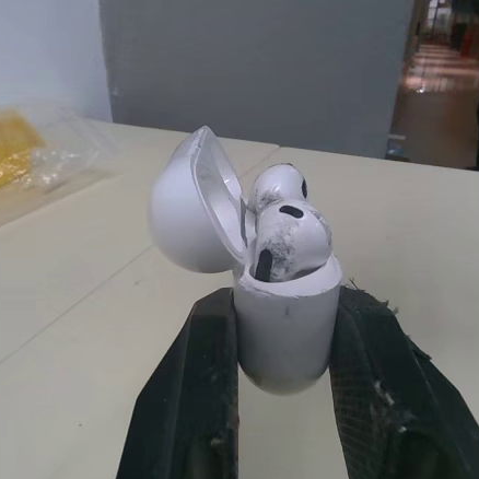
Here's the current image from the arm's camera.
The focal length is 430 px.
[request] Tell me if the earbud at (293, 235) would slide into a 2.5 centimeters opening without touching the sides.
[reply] yes
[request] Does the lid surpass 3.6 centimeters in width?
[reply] no
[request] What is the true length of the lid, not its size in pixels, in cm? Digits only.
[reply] 3.0
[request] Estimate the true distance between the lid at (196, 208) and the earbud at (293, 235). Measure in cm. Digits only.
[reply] 1.8
